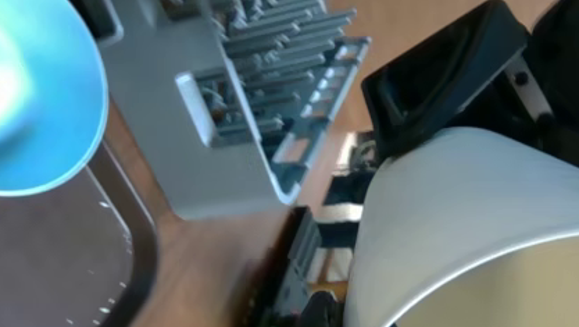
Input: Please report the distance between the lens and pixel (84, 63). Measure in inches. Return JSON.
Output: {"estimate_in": 10.8}
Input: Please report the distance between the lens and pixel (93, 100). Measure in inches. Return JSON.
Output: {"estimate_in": 10.8}
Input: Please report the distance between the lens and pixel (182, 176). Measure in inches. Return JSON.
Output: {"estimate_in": 15.0}
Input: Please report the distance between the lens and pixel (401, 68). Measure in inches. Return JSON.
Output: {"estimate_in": 6.4}
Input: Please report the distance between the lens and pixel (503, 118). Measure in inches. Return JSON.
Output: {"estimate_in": 7.1}
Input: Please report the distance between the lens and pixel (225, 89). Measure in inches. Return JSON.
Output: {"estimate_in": 13.1}
